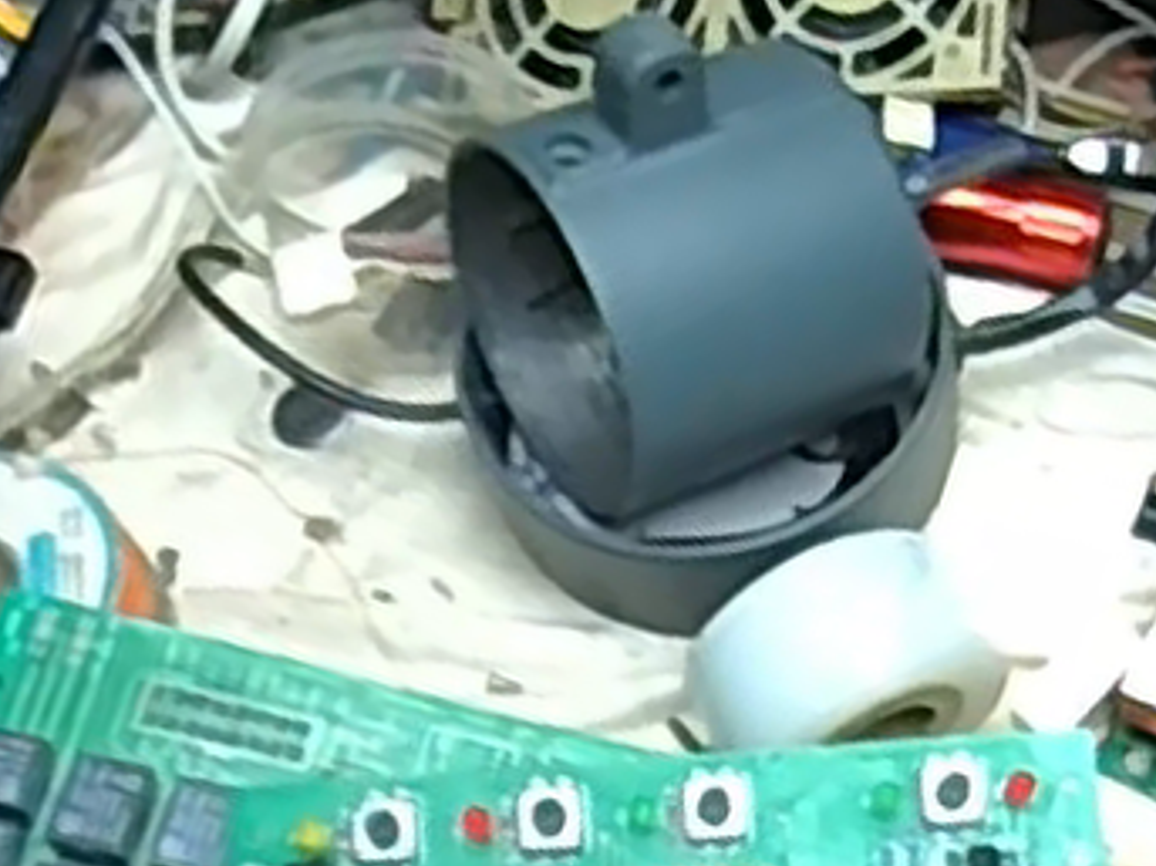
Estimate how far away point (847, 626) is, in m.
0.436
